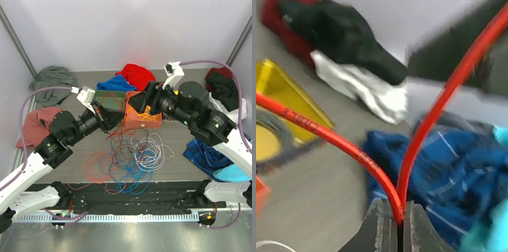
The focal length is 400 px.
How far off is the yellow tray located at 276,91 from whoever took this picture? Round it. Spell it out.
Seventy centimetres.
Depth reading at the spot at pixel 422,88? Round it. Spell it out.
Eighty-six centimetres.
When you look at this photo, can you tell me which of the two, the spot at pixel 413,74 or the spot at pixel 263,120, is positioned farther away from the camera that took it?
The spot at pixel 263,120.
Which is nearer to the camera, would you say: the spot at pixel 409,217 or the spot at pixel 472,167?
The spot at pixel 409,217.
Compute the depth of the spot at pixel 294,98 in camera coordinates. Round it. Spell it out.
Sixty-nine centimetres.
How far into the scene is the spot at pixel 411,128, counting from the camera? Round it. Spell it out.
Eighty-three centimetres.
